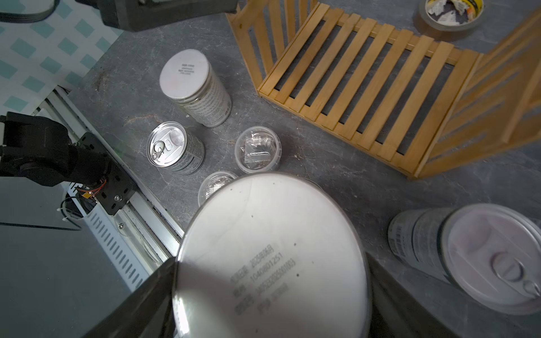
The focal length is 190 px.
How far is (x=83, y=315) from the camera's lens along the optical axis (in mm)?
328

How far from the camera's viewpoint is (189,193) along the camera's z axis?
0.35 meters

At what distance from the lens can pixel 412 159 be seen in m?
0.27

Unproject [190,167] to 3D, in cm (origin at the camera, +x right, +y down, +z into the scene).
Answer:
(-13.6, 0.6, 33.5)

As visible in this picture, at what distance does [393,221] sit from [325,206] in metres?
0.23

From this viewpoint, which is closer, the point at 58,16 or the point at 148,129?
the point at 148,129

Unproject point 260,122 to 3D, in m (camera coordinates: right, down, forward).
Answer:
(-0.011, -0.073, 0.358)

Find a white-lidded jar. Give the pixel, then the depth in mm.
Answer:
(272,248), 88 mm

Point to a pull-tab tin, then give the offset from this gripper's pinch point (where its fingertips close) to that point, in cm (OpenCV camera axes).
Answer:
(172, 149), offset (-15.4, -7.3, 21.4)

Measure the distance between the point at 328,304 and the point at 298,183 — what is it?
0.164 ft

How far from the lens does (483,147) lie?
0.558ft

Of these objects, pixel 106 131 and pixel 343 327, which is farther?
pixel 106 131

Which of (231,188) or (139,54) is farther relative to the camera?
(139,54)

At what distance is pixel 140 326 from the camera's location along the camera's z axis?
66 mm

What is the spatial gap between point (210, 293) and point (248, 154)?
0.21m

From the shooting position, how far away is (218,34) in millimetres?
433

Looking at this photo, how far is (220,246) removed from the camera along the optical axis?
0.09 m

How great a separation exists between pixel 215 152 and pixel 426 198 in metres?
0.35

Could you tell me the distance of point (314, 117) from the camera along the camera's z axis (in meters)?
0.32

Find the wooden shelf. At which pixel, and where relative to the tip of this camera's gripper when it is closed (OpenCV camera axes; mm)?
(365, 88), offset (172, -173, 232)
